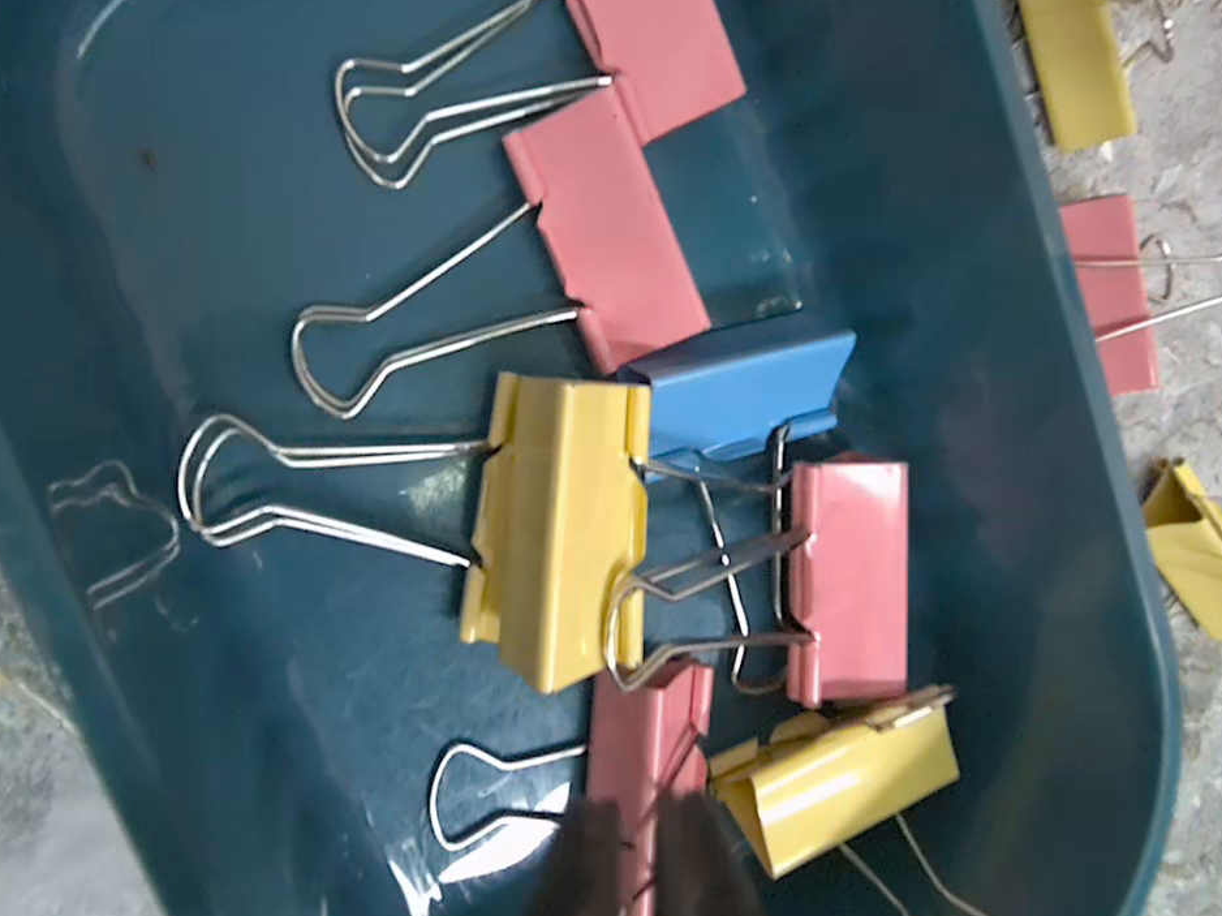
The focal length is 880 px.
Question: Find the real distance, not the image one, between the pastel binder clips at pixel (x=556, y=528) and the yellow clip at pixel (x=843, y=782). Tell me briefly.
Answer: About 88mm apart.

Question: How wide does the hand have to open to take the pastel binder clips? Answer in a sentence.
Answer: It's about 33mm across.

